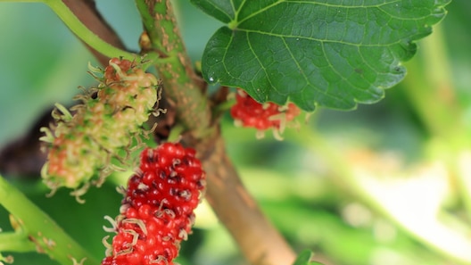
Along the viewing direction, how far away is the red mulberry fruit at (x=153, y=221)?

18.0 centimetres

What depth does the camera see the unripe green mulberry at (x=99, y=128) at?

16.8 centimetres

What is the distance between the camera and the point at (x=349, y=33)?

18.5 centimetres

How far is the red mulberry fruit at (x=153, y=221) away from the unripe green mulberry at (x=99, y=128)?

2.1 centimetres

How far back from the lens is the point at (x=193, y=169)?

18.6 centimetres

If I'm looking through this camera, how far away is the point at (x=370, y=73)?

18.5 centimetres

